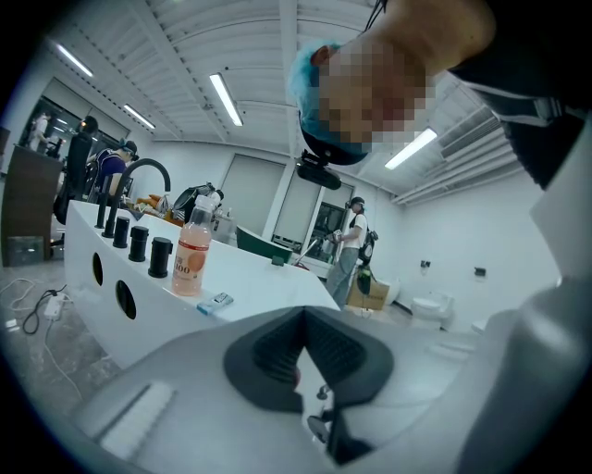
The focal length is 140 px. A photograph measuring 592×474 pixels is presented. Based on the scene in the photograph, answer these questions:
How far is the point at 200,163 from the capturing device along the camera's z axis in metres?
3.130

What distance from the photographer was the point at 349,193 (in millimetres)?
3402

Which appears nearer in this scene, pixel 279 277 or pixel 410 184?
pixel 279 277

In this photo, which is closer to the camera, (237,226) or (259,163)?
(237,226)

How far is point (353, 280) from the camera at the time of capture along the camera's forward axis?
1.994 meters

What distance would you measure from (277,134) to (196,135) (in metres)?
2.583

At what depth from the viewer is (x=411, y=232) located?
2.759m

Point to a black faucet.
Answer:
[114, 207]

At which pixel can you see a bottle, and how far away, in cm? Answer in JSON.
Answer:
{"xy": [190, 255], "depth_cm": 21.7}

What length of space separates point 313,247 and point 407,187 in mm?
2835

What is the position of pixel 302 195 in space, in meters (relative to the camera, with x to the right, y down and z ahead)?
(0.105, -1.008, 3.335)

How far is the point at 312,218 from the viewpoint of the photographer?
126.86 inches

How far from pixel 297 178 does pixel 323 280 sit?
101.23 inches

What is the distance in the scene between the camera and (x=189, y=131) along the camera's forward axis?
283.0 cm

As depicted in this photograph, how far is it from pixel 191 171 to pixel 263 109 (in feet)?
8.614

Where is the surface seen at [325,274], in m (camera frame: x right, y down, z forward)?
(0.618, 0.881, 3.154)

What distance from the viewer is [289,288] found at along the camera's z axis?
19.05 inches

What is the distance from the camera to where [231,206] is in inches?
126.67

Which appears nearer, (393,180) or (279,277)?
(279,277)
